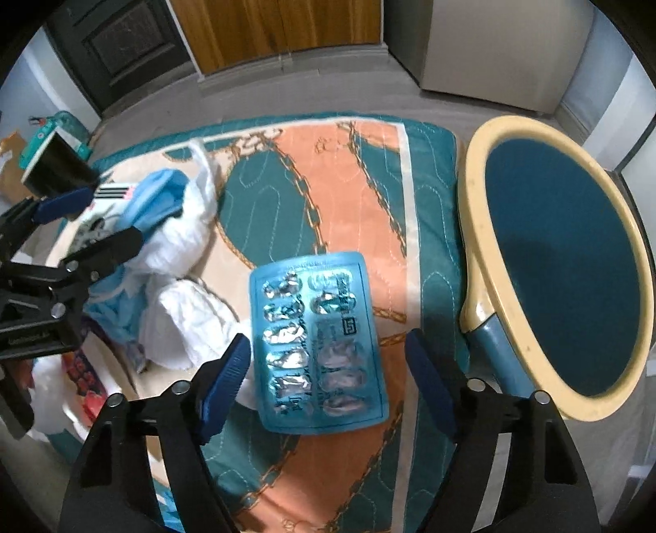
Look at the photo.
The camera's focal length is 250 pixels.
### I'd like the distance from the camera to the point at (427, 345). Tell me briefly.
Around 3.6 inches.

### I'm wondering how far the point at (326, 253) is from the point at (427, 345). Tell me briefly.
About 3.1 inches, straight-line.

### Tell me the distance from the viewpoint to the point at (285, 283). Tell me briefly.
5.5 inches, roughly.

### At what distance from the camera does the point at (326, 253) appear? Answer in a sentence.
The depth is 5.7 inches.

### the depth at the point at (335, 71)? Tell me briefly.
About 23.9 inches from the camera.

